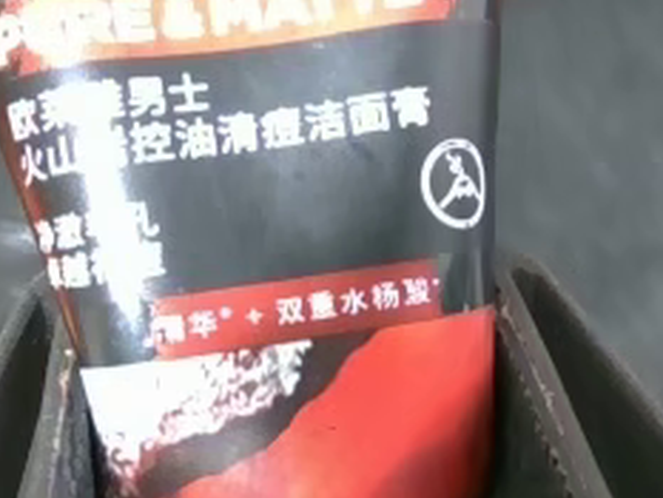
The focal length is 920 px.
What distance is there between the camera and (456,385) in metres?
0.10

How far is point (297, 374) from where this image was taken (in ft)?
0.29

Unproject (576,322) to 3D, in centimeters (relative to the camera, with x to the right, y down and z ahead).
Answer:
(2.6, 0.8, 10.5)

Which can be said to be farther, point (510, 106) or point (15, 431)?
point (510, 106)

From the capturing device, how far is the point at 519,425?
9.6 centimetres

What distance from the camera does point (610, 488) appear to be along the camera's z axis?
0.09 m

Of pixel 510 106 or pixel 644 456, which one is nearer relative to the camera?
pixel 644 456

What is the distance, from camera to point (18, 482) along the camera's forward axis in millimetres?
88

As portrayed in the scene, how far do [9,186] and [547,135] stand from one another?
0.449 ft

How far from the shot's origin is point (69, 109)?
8.5 cm

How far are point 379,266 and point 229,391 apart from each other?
0.062ft

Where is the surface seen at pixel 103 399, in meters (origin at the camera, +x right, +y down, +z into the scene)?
(-0.023, 0.015, 0.089)

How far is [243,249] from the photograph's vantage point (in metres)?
0.09

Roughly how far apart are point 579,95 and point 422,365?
0.17 m

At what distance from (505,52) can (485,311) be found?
6.02 inches

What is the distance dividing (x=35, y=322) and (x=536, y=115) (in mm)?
175

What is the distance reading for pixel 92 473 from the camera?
9.1cm

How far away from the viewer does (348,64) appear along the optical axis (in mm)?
88

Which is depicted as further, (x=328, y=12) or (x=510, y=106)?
(x=510, y=106)

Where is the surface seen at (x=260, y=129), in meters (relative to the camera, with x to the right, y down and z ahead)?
(-0.007, -0.011, 0.086)

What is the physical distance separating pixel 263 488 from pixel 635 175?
19.5 cm
